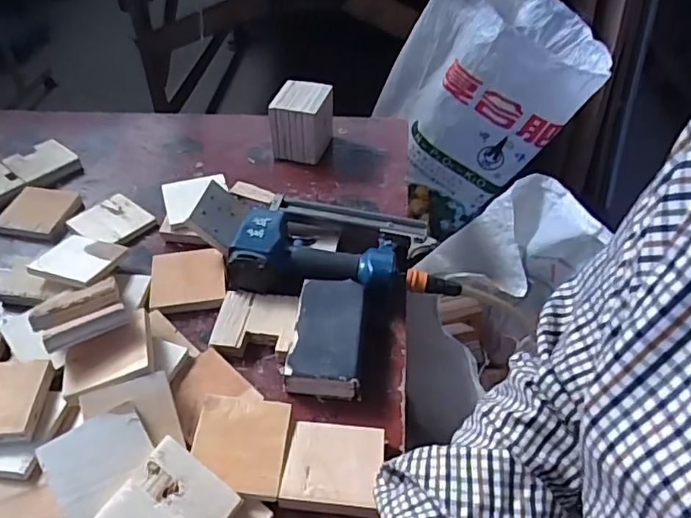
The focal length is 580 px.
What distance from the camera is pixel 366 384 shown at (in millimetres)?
609

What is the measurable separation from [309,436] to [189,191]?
39.6cm

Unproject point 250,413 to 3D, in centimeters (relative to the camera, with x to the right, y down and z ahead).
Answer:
(-9.2, 14.8, 54.9)

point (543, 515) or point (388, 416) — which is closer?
point (543, 515)

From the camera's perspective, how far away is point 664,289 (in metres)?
0.267

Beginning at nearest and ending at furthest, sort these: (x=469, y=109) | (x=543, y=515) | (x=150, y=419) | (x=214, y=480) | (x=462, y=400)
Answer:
1. (x=543, y=515)
2. (x=214, y=480)
3. (x=150, y=419)
4. (x=462, y=400)
5. (x=469, y=109)

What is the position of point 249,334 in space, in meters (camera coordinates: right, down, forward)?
(-0.107, 0.083, 0.635)

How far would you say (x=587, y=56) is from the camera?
121.1 cm

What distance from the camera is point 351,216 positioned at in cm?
75.6

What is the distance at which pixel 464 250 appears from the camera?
1.013 m

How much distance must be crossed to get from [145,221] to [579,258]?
61.6 centimetres

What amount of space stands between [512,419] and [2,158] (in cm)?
85.7

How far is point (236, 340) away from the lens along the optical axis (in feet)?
2.055

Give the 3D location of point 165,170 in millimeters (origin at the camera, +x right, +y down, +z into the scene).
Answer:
(-281, -138, 883)

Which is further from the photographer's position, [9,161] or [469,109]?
[469,109]

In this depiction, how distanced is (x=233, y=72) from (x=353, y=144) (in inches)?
80.40

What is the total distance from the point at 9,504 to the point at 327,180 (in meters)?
0.572

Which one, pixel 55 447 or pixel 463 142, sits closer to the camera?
pixel 55 447

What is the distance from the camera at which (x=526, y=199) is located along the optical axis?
3.020 feet

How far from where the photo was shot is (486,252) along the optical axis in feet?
3.196

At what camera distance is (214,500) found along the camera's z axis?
1.565 ft

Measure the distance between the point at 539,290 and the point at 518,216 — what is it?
5.39 inches

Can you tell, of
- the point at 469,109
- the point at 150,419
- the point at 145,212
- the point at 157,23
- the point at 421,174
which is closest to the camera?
the point at 150,419
